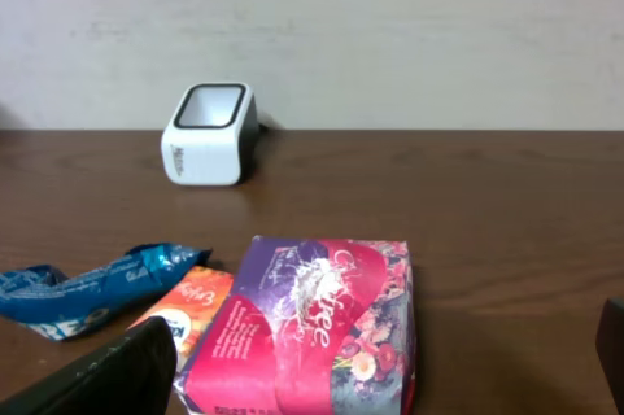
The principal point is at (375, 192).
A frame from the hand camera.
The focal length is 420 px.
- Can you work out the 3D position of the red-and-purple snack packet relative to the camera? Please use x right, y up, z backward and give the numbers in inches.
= (-1.5, -3.4, -8.6)
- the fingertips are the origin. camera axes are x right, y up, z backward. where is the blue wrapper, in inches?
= (-8.1, -1.5, -7.0)
